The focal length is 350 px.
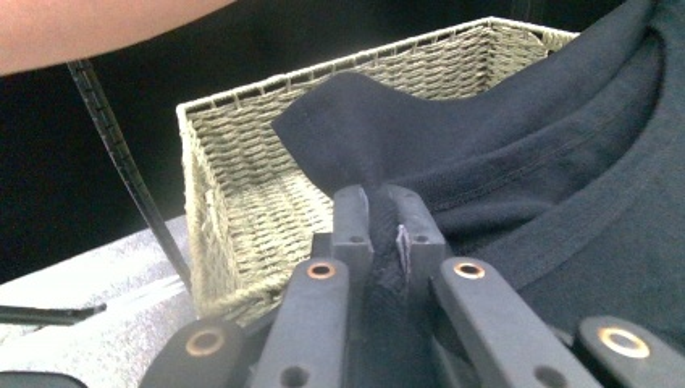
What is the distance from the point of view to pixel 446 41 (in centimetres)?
41.8

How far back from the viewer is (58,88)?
98.2 centimetres

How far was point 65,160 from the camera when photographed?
108.6 centimetres

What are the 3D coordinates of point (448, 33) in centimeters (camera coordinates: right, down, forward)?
(12.6, -19.0, 41.4)

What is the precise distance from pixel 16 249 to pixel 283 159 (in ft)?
4.230

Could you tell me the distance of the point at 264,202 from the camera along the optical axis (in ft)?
1.259

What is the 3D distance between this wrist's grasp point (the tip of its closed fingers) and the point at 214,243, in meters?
0.135

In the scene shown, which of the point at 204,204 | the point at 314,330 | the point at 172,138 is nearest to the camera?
the point at 314,330

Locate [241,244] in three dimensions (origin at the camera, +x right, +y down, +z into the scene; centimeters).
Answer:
(-9.6, 5.0, 33.6)

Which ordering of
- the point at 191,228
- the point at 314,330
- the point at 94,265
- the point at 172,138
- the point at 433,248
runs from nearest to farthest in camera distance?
the point at 314,330 < the point at 433,248 < the point at 191,228 < the point at 172,138 < the point at 94,265

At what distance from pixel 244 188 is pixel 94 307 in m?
1.162

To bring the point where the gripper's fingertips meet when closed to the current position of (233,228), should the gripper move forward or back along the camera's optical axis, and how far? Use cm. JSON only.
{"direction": "forward", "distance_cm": 24.4}

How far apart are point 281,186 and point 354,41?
87.1 centimetres

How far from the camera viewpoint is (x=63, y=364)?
1064mm

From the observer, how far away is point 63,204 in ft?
3.786

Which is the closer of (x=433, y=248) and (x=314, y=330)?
(x=314, y=330)

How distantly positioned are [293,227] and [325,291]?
0.284 metres

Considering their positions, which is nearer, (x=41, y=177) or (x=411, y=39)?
(x=411, y=39)

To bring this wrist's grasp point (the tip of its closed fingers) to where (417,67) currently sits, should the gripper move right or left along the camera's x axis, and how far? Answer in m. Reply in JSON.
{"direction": "right", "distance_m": 0.081}

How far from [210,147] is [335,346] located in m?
0.351

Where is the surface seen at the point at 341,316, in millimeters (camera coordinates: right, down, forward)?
(0, 21, 61)

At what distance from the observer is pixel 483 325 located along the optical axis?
0.191 ft

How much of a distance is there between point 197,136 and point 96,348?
1.108m

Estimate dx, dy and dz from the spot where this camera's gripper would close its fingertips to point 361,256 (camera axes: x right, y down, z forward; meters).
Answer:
(-0.004, 0.008, -0.029)

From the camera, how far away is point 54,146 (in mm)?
1051

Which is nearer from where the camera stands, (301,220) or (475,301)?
(475,301)

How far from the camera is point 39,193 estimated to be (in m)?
1.103
